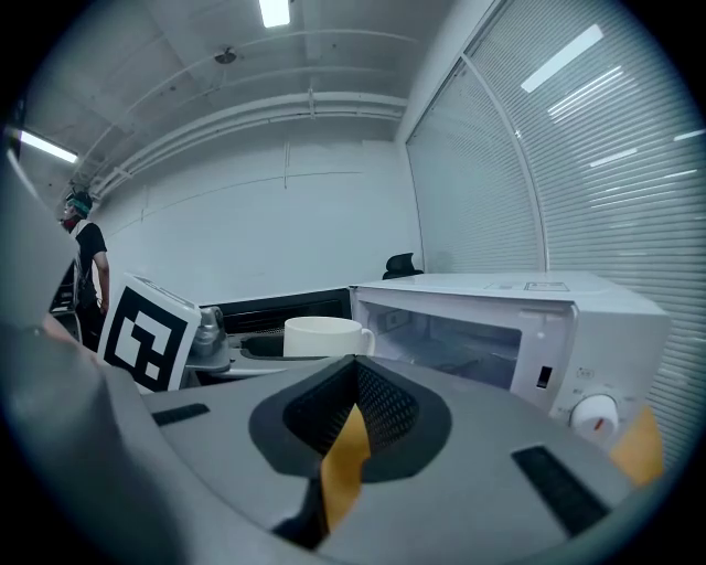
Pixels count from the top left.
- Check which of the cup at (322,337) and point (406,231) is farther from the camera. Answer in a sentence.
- Out of the cup at (322,337) and point (406,231), the one further from the camera is point (406,231).
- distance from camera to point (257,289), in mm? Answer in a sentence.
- From where the picture was taken, point (257,289) is about 1769 millimetres away.
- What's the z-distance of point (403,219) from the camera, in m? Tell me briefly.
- Along the camera's viewing axis, point (403,219) is 1.882 metres out.
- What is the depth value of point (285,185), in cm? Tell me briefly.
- Measured from the camera, point (285,185) is 176.7 centimetres away.
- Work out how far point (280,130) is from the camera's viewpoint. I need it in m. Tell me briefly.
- The distance between the lens and point (280,130) is 1.721 metres.
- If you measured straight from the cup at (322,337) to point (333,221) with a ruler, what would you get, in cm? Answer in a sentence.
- A straight line from the cup at (322,337) to point (333,221) would be 184.3 centimetres long.
